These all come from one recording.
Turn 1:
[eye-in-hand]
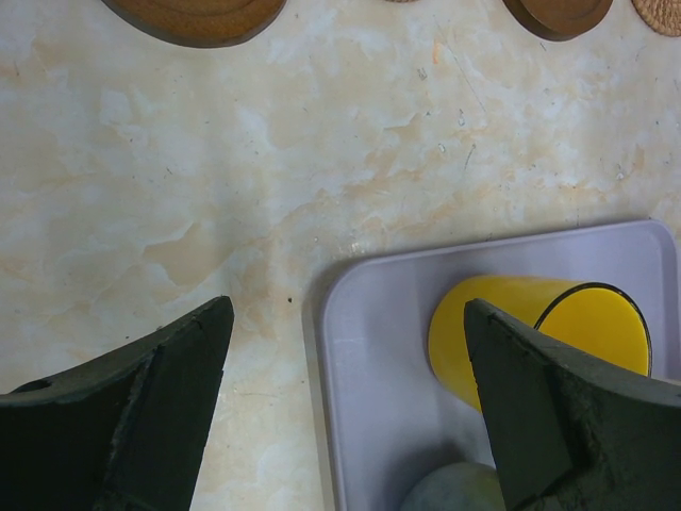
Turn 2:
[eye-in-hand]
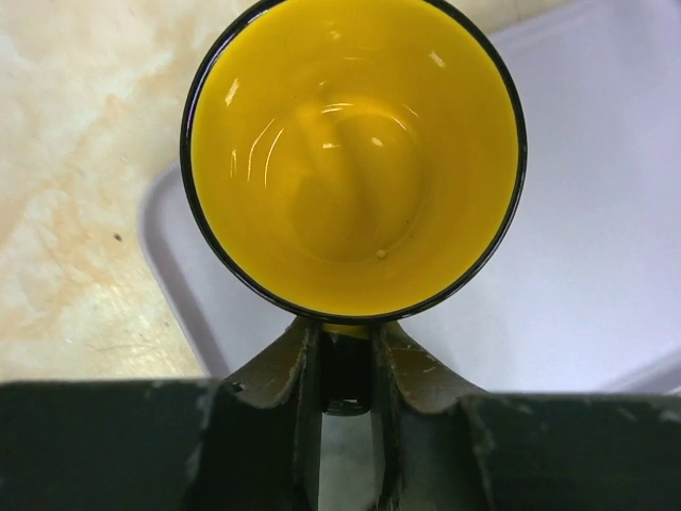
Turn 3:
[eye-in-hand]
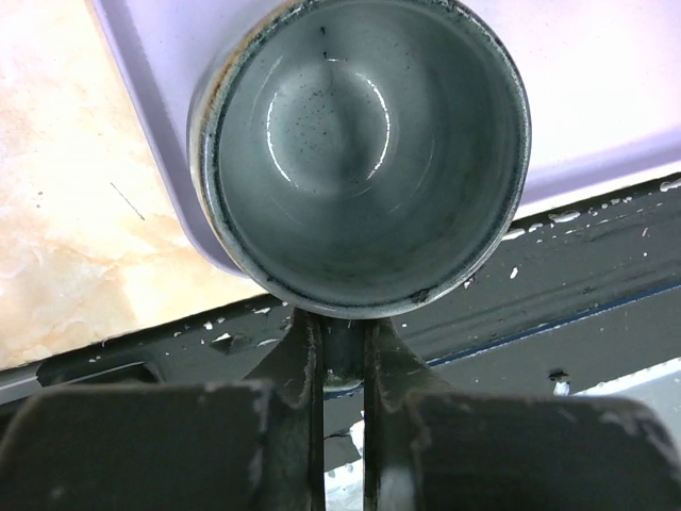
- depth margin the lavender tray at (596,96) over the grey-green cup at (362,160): 3 cm
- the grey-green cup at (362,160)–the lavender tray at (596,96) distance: 12 cm
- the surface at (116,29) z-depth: 15 cm
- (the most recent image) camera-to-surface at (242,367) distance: 21 cm
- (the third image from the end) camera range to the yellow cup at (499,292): 22 cm
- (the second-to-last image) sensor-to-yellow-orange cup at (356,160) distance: 14 cm
